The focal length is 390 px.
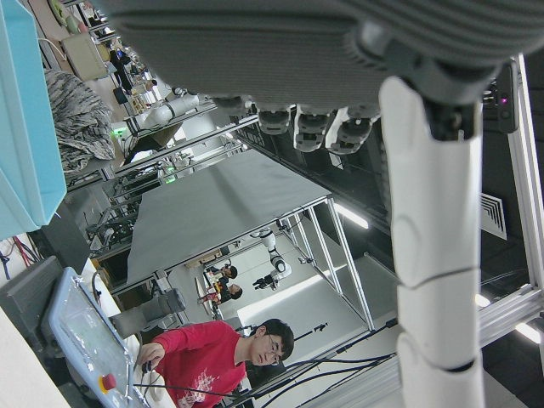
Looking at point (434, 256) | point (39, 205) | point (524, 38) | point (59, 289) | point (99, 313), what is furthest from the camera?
point (99, 313)

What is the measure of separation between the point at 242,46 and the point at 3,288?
78.5 centimetres

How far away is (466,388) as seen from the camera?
0.296 feet

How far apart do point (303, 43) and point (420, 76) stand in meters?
0.02

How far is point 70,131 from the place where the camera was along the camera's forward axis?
5.471ft

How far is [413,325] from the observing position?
0.296 feet

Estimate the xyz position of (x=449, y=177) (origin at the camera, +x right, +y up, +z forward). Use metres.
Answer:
(0.034, 0.005, 0.076)

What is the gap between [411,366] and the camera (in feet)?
0.31

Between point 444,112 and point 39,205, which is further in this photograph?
point 39,205

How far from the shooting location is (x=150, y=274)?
93.39 inches

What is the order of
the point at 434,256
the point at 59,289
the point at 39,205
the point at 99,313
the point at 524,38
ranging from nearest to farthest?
the point at 524,38 < the point at 434,256 < the point at 39,205 < the point at 59,289 < the point at 99,313

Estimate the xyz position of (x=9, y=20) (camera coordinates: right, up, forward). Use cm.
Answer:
(-43.0, 29.6, 63.7)

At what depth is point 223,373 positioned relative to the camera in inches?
74.65

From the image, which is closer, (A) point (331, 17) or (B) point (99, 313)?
(A) point (331, 17)

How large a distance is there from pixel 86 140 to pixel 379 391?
59.09 inches

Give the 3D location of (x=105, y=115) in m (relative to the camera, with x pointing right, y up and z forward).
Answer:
(-0.752, 0.391, 1.761)

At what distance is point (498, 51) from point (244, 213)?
8.868 feet

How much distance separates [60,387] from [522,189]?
3.009ft

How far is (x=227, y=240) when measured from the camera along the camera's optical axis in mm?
2453

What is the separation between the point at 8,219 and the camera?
0.54 meters

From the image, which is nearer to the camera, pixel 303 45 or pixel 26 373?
pixel 303 45

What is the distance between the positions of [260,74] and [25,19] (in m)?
0.75

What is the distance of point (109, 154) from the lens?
1709mm
